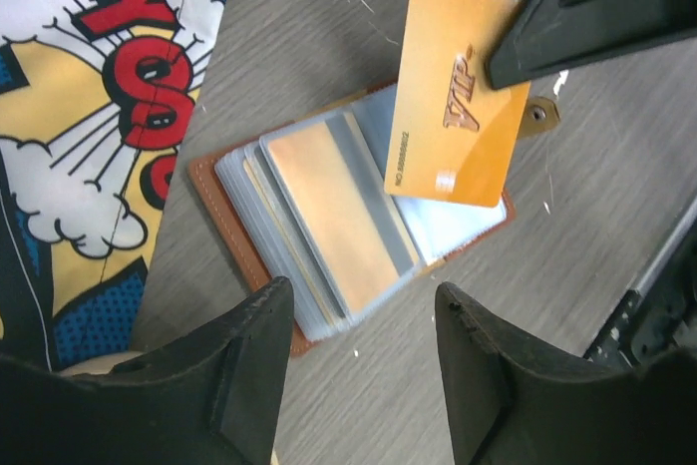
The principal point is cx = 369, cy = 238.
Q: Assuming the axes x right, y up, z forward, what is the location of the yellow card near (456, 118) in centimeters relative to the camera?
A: [3.6, 5.0, 17.8]
